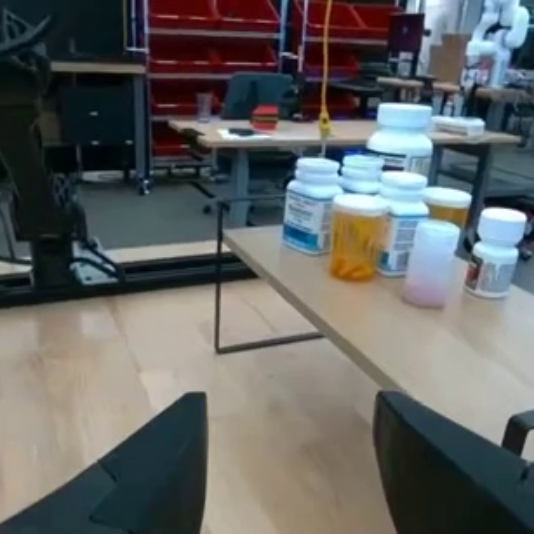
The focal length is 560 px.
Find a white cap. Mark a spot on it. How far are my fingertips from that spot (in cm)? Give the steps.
Where the fingertips would meet: at (289, 410), depth ≈ 10.9 cm
White cap: at (501, 226), depth ≈ 42.9 cm
Ahead = object depth − fingertip depth = 42.9 − 10.9 = 32.0 cm
Right of the fingertips ≈ 19.4 cm
Down from the fingertips ≈ -8.6 cm
Total distance = √(ahead² + right² + down²) = √(32.0² + 19.4² + (-8.6)²) = 38.4 cm
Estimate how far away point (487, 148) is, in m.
3.196
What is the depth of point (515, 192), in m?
3.370
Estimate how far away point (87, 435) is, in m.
0.504
